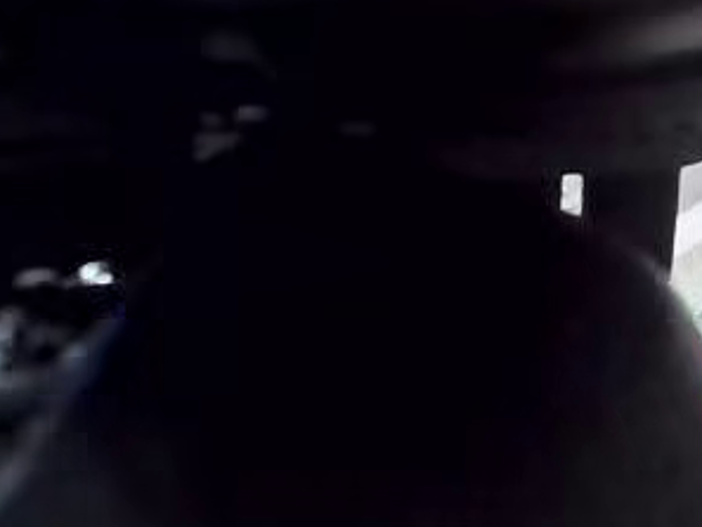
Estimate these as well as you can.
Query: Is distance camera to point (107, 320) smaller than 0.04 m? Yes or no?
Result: no
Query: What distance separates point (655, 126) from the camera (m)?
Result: about 0.057 m
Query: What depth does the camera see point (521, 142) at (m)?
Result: about 0.058 m
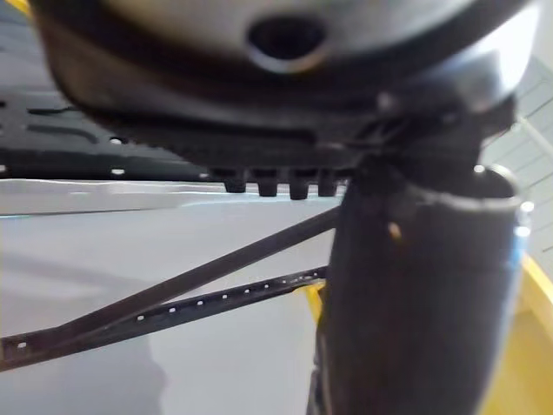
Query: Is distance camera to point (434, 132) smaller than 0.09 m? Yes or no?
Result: yes
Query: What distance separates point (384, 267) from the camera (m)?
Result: about 0.050 m
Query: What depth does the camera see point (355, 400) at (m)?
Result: about 0.057 m
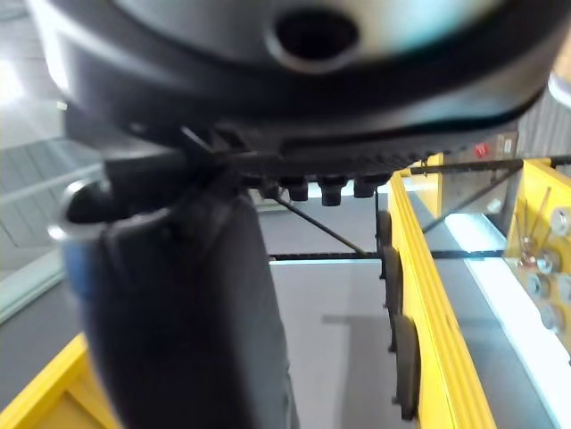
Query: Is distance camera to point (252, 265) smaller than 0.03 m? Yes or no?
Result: no
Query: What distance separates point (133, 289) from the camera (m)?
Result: about 0.050 m
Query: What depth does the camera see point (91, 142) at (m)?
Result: about 0.058 m
